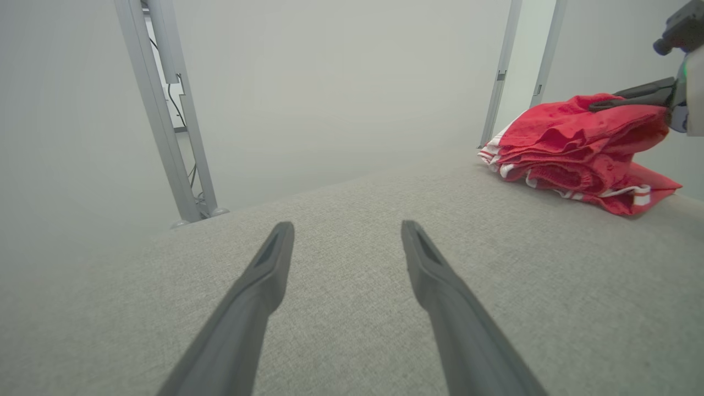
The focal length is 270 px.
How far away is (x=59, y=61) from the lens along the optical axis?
346 mm

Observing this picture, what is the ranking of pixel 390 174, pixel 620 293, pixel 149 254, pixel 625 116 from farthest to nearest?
pixel 390 174 → pixel 625 116 → pixel 149 254 → pixel 620 293

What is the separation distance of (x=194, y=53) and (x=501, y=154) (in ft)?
1.68

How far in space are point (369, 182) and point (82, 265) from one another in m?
0.30

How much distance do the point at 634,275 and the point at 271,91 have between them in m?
0.58

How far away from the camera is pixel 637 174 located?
0.30 metres

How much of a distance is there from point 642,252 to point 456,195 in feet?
0.56

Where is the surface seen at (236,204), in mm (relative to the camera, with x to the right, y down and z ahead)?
(-252, -13, 594)

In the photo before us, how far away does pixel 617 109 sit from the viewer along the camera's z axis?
0.883 ft

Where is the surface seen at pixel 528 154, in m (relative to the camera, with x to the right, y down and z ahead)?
(0.222, -0.071, 0.333)

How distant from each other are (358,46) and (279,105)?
0.753ft

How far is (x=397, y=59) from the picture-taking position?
678 mm

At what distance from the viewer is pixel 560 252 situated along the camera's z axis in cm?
21.7

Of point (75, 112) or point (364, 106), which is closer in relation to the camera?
point (75, 112)

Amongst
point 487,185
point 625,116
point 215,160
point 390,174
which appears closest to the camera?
point 625,116

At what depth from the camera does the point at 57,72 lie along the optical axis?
0.35 m

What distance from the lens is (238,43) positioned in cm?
47.3

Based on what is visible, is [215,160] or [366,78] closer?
[215,160]

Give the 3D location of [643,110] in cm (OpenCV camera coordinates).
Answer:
(28.9, -10.0, 25.1)

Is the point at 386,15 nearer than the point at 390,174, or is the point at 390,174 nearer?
the point at 390,174

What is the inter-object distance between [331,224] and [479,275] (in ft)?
0.44

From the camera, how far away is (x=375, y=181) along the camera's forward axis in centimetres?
37.4

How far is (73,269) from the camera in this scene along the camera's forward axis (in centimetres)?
21.5
